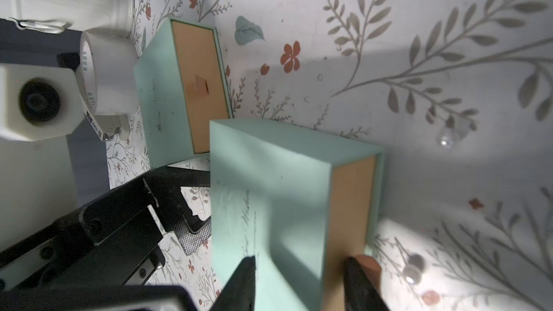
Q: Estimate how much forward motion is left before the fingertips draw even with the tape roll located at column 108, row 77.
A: Roughly 213mm
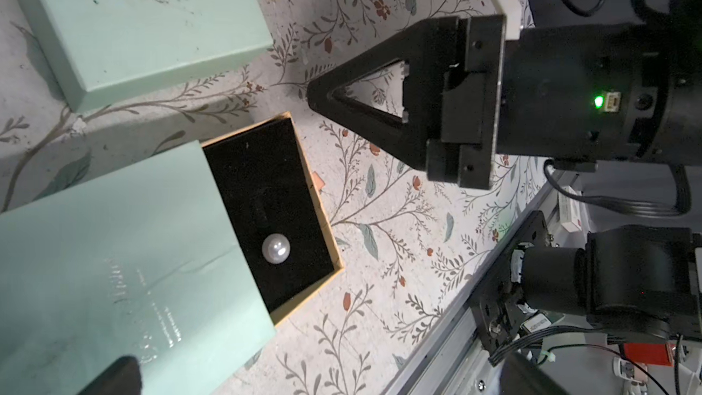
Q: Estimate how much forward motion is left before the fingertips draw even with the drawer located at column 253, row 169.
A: Roughly 95mm
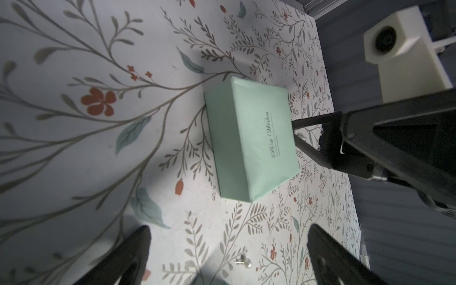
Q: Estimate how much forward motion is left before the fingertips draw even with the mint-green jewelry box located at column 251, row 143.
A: Roughly 48mm
